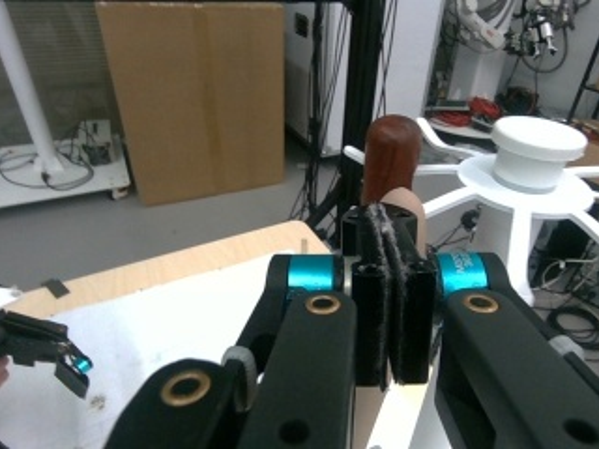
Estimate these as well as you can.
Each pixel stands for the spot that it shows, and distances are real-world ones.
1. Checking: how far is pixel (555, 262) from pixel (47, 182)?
My estimate is 2.25 m.
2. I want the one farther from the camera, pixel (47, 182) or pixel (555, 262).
The farther one is pixel (47, 182).
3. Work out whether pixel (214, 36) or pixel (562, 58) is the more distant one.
Pixel (562, 58) lies farther out.
